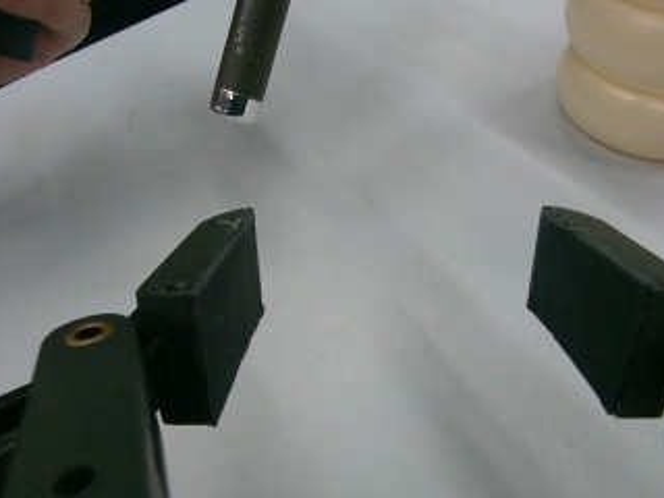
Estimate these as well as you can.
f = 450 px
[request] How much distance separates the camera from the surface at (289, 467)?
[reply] around 15 centimeters
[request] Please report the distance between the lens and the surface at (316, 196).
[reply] around 23 centimeters
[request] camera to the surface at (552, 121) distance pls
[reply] around 22 centimeters
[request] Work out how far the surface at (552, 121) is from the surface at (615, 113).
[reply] around 4 centimeters
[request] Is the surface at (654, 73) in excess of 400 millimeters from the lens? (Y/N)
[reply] N
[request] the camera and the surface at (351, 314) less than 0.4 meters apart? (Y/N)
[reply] Y
